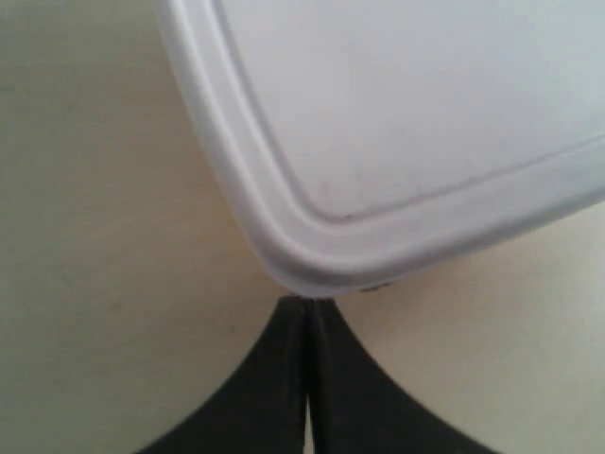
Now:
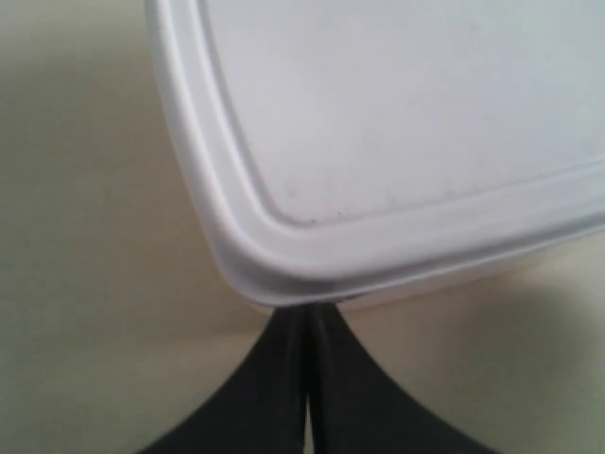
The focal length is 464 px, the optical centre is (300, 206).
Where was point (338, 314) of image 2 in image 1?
on the gripper
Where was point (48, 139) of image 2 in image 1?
out of view
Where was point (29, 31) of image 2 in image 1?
out of view
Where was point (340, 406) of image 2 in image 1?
on the gripper
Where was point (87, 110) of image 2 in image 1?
out of view
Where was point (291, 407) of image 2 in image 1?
on the gripper
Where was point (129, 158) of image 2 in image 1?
out of view
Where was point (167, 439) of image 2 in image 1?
on the gripper
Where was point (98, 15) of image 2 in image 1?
out of view
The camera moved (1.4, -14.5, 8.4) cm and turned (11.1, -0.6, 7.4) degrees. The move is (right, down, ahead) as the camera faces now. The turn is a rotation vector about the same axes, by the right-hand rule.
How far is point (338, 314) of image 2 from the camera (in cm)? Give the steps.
In image 1: it moves with the camera, so can't triangulate
Depth ≈ 10.3 cm
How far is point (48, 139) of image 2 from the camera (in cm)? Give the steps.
In image 1: out of view, so can't triangulate
Depth ≈ 18.3 cm
